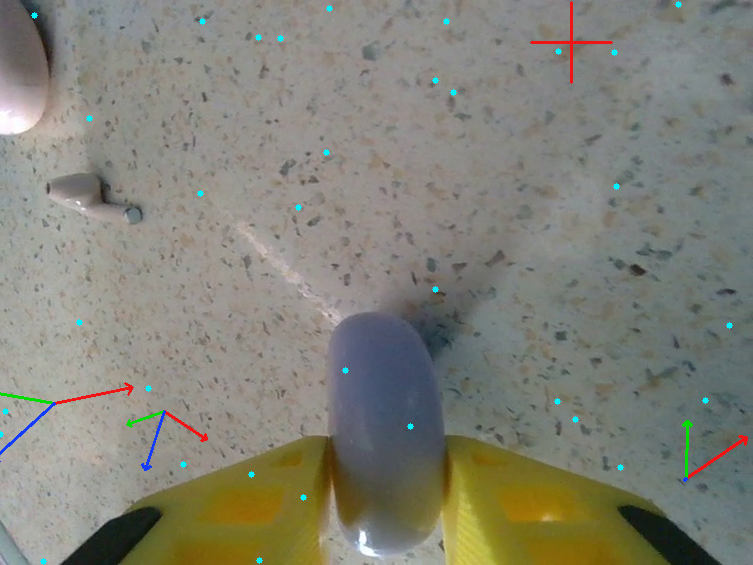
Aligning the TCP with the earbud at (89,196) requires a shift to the left.
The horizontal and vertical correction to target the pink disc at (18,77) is 0.120 m left and 0.068 m up.
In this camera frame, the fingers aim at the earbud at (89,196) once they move up.
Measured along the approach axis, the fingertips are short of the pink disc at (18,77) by 0.097 m.
